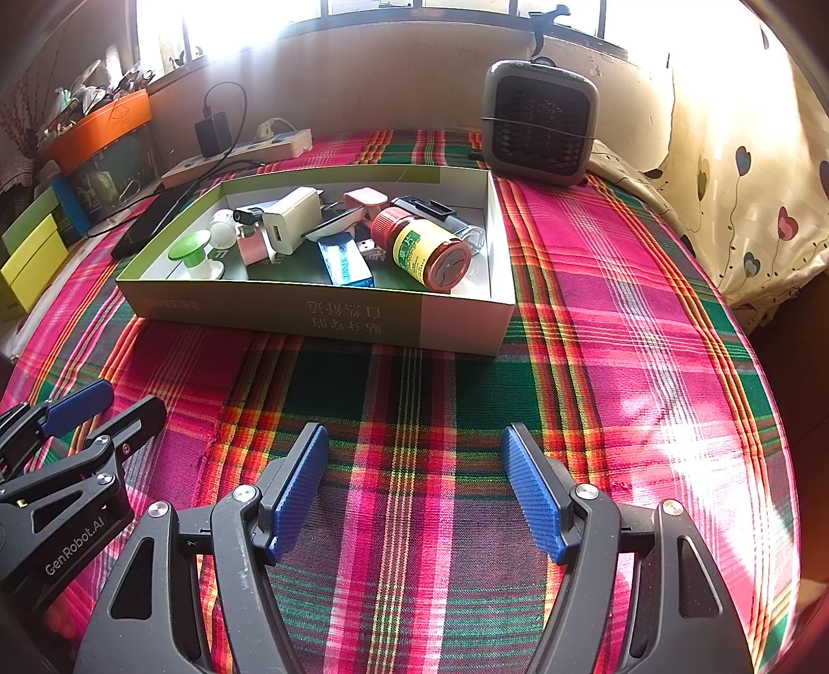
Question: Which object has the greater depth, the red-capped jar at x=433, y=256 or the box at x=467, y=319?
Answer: The more distant is the red-capped jar.

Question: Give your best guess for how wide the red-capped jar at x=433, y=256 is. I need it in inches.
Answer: My estimate is 1 in.

